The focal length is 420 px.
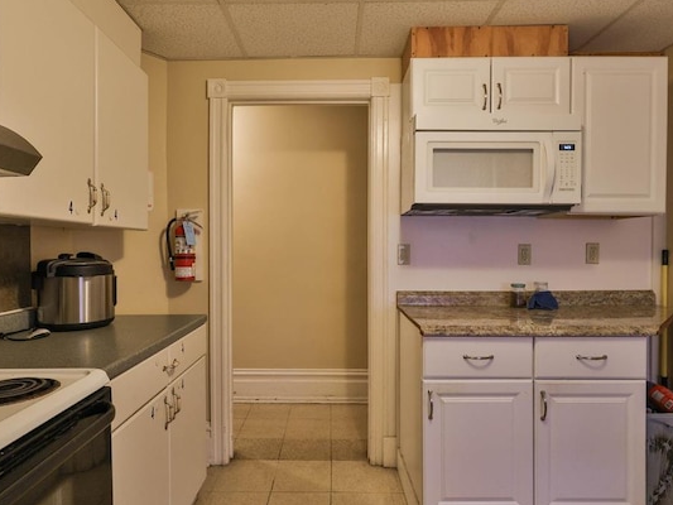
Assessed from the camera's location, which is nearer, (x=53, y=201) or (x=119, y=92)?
(x=53, y=201)

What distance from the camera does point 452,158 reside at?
2017mm

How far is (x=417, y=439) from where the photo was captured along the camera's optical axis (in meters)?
1.87

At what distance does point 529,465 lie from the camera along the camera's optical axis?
1761mm

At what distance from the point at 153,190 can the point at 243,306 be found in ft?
4.45

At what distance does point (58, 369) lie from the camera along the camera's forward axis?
116cm

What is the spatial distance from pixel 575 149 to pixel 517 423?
1271mm

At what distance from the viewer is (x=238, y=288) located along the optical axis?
3.42 metres

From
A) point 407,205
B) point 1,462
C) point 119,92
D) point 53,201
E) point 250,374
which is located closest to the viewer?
point 1,462

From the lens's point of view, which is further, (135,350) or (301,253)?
(301,253)

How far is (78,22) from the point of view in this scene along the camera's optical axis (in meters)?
1.48

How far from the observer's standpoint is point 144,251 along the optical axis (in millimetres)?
2362

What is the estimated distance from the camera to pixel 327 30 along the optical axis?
213 centimetres

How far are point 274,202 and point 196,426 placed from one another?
193cm

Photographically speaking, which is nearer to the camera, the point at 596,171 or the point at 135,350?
the point at 135,350

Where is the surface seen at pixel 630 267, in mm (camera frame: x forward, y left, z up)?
(2447, -1684, -84)

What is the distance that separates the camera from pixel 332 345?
3.43 metres

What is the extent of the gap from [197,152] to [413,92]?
1.26m

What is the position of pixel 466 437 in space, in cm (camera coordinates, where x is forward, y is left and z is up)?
(175, -54, -77)

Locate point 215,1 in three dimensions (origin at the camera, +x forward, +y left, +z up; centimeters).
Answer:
(187, 55, 112)

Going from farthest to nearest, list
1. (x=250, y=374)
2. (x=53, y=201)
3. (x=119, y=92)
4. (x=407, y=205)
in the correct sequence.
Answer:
(x=250, y=374) → (x=407, y=205) → (x=119, y=92) → (x=53, y=201)

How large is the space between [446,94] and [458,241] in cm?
83

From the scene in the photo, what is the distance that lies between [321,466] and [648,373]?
194cm
